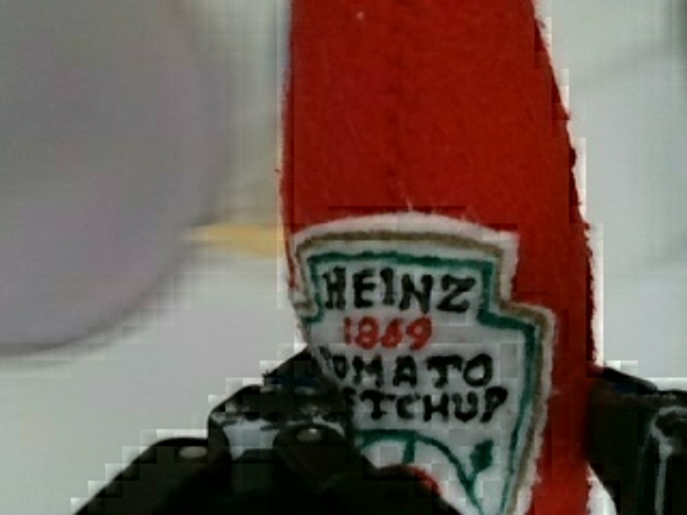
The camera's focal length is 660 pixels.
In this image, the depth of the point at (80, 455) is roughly 36.5 cm.
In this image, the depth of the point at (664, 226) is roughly 38.4 cm.
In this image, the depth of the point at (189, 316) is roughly 37.5 cm.
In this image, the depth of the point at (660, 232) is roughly 38.3 cm.
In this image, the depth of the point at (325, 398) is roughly 12.6 cm.
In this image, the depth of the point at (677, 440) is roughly 11.7 cm.
